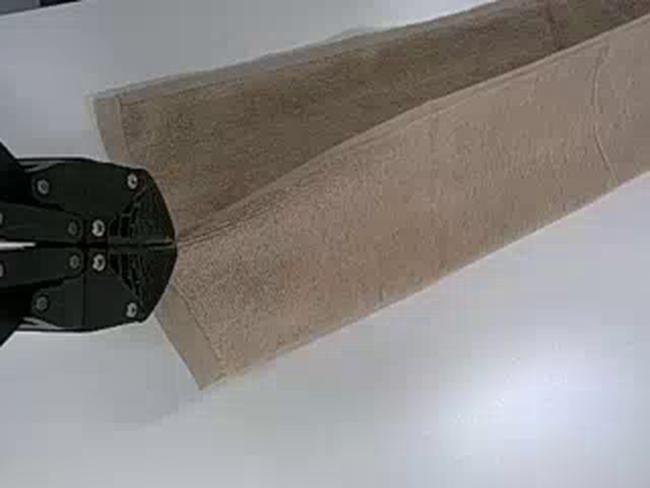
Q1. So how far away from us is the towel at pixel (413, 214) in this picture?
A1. 0.336 meters

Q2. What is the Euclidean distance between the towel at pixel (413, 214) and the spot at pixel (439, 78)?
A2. 0.119 meters

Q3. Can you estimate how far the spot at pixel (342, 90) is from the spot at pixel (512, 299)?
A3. 0.230 meters

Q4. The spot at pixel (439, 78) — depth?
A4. 0.359 meters

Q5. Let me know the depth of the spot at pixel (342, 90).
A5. 0.334 meters

